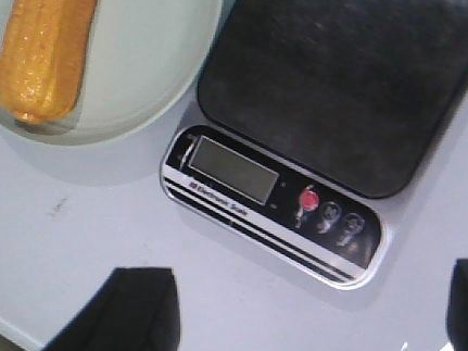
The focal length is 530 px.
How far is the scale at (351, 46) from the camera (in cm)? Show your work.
True size ≈ 13.7 cm
Edge pixels: (222, 28), (439, 135)
Size in the image = √((439 - 222)² + (135 - 28)²) = 242 px
Depth = focal length · true size / size in the image = 530 · 13.7 / 242 = 30.0 cm
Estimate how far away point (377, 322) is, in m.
0.325
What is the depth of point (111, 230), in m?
0.362
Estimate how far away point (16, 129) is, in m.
0.349
